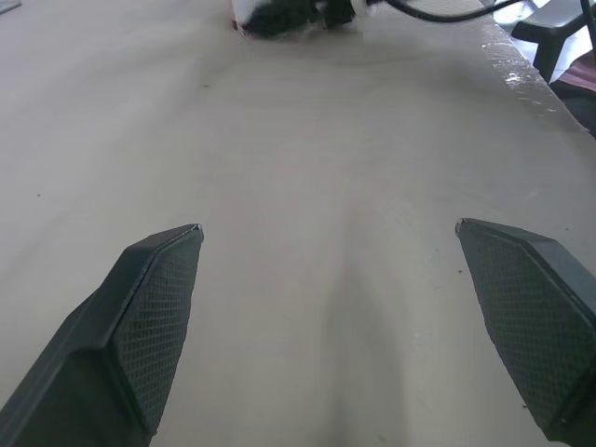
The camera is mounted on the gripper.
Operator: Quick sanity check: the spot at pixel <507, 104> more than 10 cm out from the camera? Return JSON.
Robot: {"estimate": true}
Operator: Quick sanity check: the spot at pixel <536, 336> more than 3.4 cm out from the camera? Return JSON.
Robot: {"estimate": true}
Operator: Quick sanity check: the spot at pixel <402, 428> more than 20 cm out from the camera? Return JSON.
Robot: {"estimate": false}
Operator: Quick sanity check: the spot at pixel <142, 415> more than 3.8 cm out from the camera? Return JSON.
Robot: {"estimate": true}
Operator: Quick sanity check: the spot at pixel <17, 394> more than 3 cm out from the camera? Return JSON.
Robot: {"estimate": true}
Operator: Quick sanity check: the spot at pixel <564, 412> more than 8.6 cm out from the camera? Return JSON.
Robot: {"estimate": false}
